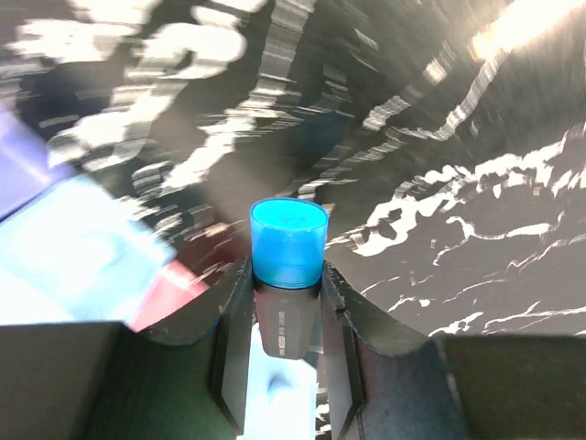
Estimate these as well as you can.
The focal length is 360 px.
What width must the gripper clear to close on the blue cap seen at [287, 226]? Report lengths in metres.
0.026 metres
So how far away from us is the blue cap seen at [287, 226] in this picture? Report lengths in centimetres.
11.9 centimetres
